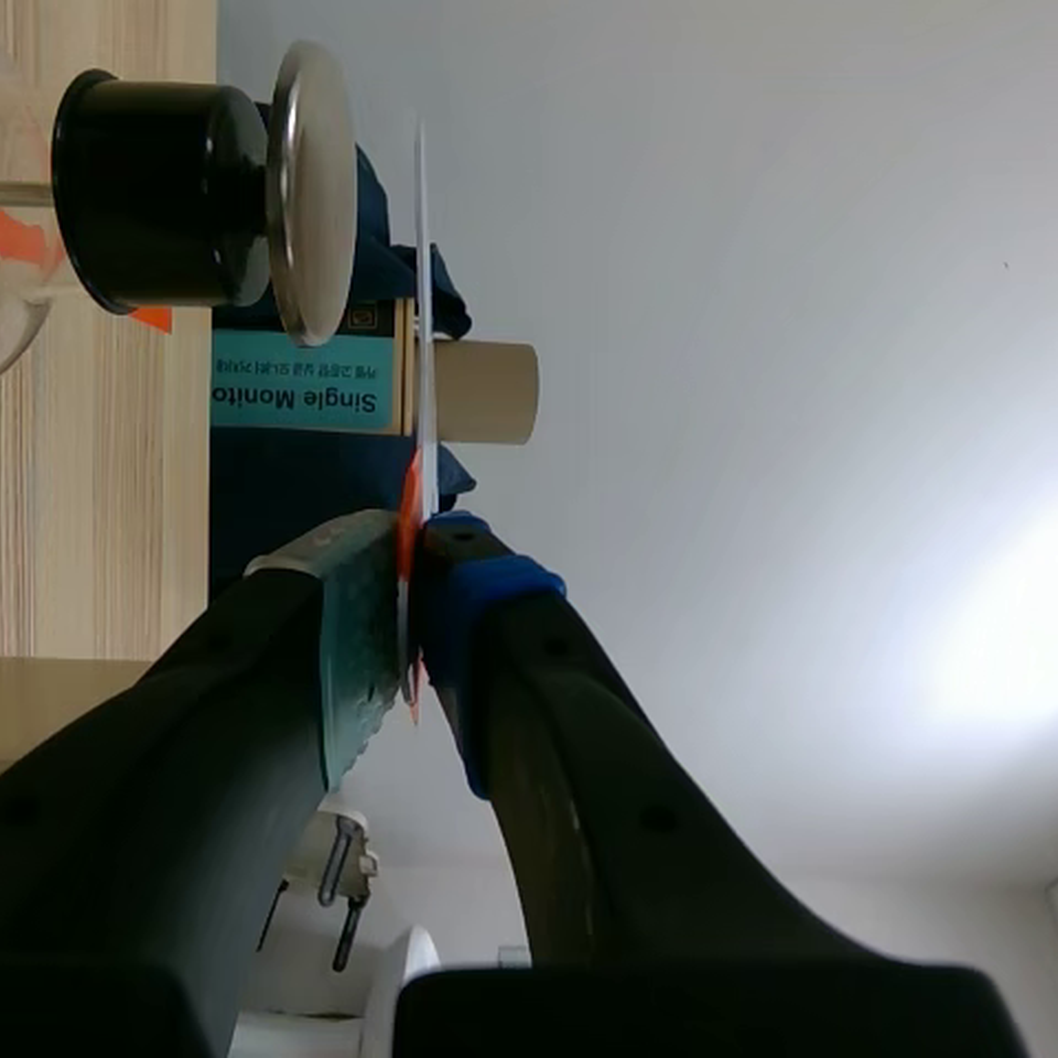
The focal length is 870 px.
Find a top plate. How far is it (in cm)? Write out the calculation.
Pixel: (311, 166)
Opposite edges: (311, 42), (311, 344)
Apparent span = 344 − 42 = 302 px
Actual span ≈ 4.7 cm
Depth = focal length × actual span ÷ apparent span = 870 × 4.7 ÷ 302 = 13.5 cm
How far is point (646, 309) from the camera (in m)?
1.046
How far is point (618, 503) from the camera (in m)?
1.300
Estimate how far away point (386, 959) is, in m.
1.994
